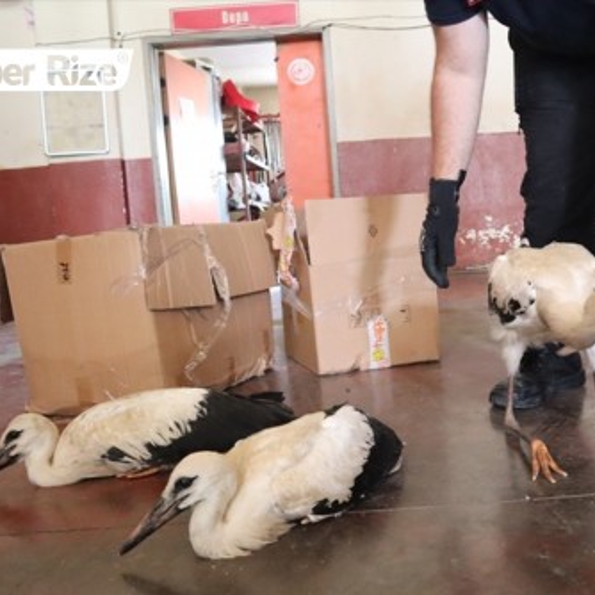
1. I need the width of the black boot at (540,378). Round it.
0.1 metres
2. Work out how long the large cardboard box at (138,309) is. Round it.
0.6 metres
